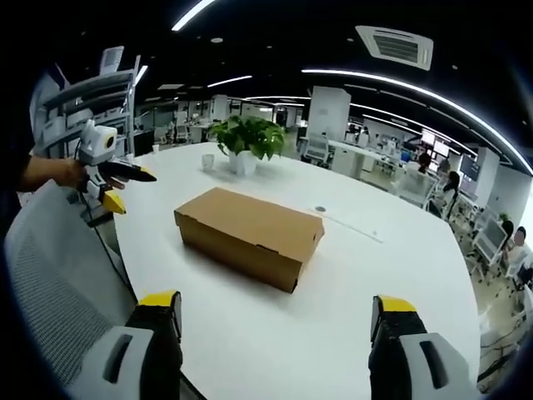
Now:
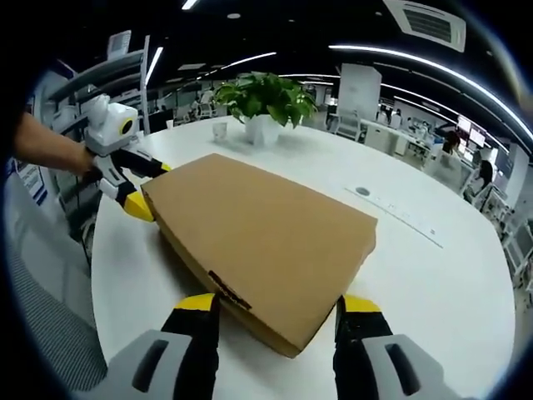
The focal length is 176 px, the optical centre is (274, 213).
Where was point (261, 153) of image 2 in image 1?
[242, 181]
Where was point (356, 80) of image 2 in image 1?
[326, 102]
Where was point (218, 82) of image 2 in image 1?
[194, 103]
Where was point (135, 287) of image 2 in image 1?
[175, 274]
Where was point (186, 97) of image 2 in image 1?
[163, 118]
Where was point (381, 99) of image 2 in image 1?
[351, 118]
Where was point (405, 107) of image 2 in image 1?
[374, 124]
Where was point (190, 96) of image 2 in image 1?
[167, 116]
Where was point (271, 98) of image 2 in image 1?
[252, 138]
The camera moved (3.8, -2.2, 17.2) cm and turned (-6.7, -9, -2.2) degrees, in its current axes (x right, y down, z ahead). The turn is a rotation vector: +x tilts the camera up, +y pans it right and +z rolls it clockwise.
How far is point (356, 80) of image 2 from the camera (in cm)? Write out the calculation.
Same point in image 1: (326, 102)
Lens distortion: too large to triangulate
Depth by eye ~ 366.1 cm
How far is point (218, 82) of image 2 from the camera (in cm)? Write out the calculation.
Same point in image 1: (194, 103)
Lens distortion: too large to triangulate
Depth by eye ~ 500.5 cm
